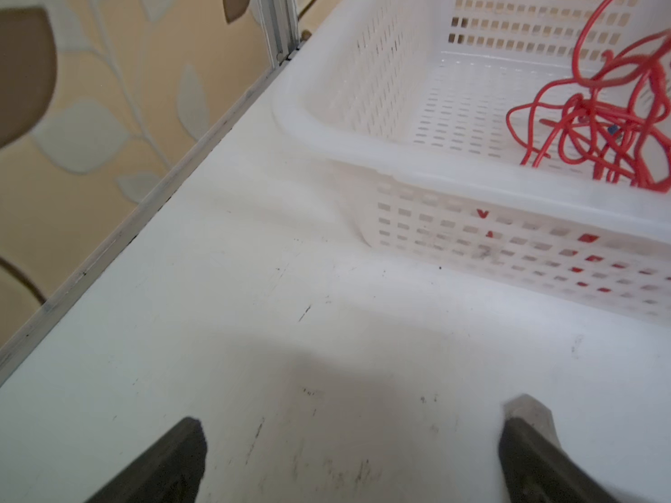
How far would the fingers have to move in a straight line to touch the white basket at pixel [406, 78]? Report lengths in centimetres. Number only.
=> 26.7
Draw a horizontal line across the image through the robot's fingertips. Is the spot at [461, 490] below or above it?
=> below
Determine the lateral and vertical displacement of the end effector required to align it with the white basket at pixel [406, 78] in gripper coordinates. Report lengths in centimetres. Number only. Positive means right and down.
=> [5.0, -10.4]
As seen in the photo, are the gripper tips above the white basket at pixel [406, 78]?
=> no
